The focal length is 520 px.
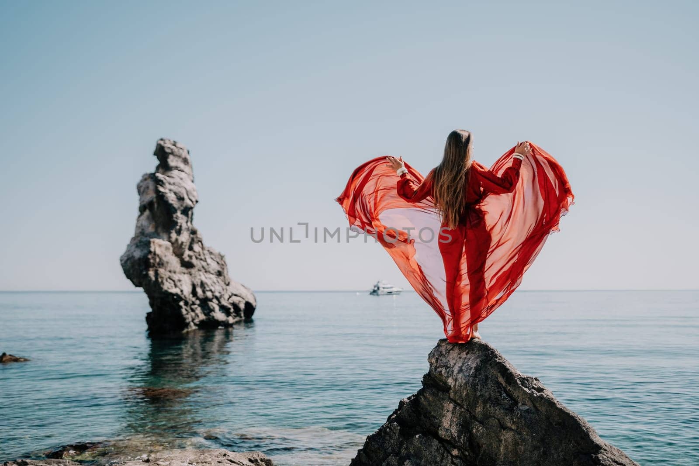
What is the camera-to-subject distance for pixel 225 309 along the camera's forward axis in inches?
1523

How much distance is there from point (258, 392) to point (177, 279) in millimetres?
16791

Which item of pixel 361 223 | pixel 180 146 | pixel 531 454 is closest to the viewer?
pixel 531 454

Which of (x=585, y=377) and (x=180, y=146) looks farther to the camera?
(x=180, y=146)

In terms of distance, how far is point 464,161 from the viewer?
18.9 feet

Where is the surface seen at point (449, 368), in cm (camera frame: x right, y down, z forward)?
(116, 157, 607)

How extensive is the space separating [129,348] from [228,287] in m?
11.5

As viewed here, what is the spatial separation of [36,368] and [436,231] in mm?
23219

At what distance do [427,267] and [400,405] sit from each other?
178 centimetres

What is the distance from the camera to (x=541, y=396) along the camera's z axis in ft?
17.9

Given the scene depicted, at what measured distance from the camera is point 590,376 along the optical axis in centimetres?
1892

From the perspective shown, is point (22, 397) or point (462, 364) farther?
point (22, 397)

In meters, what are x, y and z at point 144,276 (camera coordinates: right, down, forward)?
(-11.90, 2.51, 30.34)

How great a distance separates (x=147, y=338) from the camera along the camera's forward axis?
1385 inches

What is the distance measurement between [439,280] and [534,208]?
143 cm

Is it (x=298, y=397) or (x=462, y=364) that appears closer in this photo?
(x=462, y=364)

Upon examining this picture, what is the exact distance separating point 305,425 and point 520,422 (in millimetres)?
8538

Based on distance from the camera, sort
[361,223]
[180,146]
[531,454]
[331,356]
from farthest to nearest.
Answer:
1. [180,146]
2. [331,356]
3. [361,223]
4. [531,454]

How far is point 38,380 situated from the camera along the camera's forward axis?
20.1m

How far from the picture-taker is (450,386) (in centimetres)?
602

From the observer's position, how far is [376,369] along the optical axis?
21.6m

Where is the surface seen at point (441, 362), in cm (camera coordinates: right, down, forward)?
(108, 153, 618)

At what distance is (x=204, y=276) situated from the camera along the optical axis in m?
35.8
